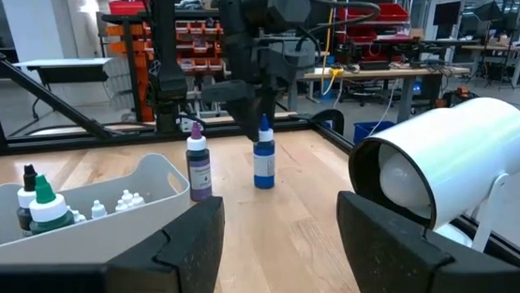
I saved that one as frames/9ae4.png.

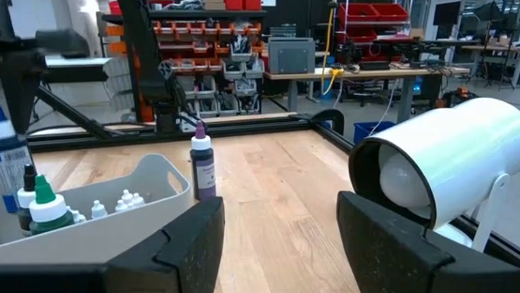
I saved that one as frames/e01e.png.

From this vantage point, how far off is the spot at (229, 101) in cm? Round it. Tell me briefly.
It's 219 centimeters away.
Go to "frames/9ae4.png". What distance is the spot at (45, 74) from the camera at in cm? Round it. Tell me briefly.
The depth is 216 centimeters.
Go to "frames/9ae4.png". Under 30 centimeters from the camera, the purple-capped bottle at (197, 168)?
nope
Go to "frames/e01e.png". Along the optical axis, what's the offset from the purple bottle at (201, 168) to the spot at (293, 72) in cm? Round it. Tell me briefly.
About 167 centimeters.
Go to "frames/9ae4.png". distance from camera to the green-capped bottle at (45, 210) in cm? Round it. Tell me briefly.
I'd estimate 26 centimeters.
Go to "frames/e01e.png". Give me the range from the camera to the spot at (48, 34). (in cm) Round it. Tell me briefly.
It's 29 centimeters away.
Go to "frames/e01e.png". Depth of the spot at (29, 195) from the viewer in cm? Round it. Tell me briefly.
Close to 27 centimeters.
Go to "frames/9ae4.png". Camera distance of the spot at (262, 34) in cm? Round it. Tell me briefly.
Close to 41 centimeters.
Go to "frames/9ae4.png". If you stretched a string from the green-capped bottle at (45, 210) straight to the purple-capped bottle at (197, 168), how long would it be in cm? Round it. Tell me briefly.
About 21 centimeters.
